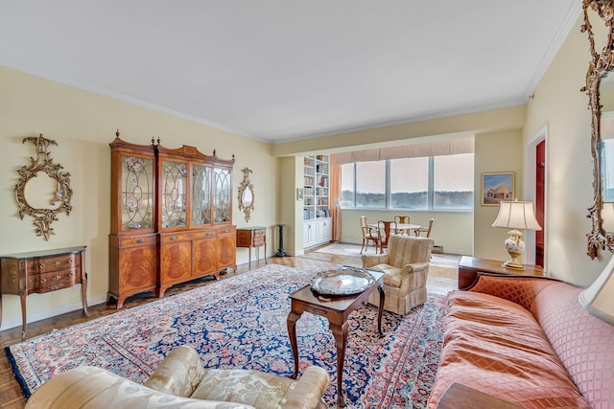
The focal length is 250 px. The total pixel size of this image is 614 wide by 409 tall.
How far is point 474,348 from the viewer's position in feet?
4.82

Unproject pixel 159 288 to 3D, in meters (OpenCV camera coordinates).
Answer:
(-2.05, 1.18, 3.51)

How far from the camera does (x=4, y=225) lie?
8.60 feet

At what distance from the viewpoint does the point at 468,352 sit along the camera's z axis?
1.43 meters

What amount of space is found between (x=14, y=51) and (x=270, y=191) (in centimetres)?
426

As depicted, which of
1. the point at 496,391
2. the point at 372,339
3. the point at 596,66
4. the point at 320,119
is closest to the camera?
the point at 496,391

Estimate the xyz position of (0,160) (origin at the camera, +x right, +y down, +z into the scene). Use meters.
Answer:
(-3.15, -0.45, 2.59)

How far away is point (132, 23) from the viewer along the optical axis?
2029 mm

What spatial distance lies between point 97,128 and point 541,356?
4771 millimetres

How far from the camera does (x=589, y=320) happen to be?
1275 millimetres

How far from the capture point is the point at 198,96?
3.45m

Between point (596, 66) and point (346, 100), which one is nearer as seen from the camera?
point (596, 66)

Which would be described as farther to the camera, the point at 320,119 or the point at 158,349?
the point at 320,119

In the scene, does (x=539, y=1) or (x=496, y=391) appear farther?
(x=539, y=1)

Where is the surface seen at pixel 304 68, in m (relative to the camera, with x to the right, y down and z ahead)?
(-0.03, -1.47, 2.71)

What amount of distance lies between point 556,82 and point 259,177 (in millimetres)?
4814

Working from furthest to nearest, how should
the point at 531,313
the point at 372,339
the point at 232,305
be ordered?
the point at 232,305 → the point at 372,339 → the point at 531,313

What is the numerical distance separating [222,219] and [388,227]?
342 cm

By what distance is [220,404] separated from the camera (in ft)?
2.01

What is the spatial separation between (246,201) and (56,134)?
9.94ft

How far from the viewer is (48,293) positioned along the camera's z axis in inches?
114

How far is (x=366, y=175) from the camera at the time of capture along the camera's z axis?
312 inches

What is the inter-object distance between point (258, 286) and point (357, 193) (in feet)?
16.8
